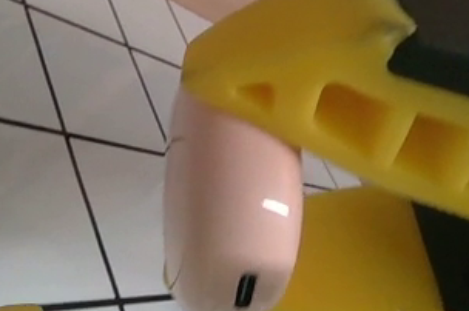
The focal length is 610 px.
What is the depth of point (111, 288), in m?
0.30
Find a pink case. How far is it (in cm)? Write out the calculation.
Pixel: (235, 217)
Edge pixels: (164, 205), (301, 215)
Span in the image = √((301 - 164)² + (215 - 205)²) = 137 px
Real span ≈ 2.3 cm
Depth = focal length · real span / span in the image = 610 · 2.3 / 137 = 10.2 cm
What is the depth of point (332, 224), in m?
0.14
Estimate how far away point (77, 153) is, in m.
0.35
